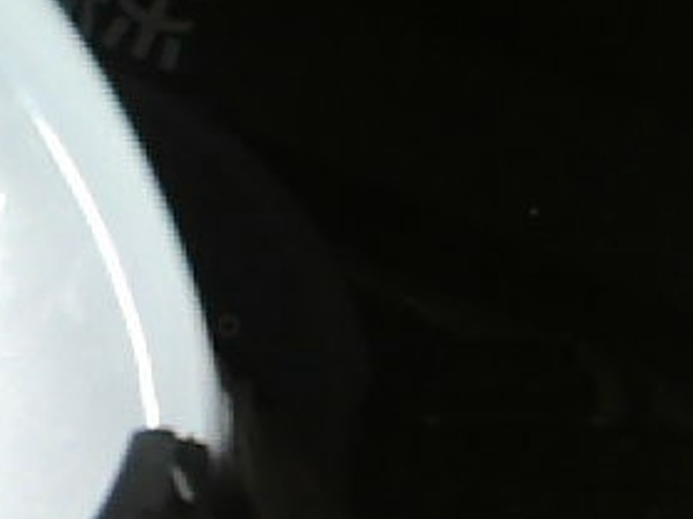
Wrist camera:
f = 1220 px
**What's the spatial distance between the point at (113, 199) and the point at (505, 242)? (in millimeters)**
Around 77 millimeters.

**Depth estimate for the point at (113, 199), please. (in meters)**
Around 0.125 meters.

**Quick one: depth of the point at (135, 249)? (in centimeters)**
Around 12.5 centimeters.

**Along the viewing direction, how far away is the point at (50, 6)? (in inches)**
Around 4.8 inches.

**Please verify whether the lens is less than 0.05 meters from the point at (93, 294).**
Nope.

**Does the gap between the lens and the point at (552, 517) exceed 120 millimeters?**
Yep.

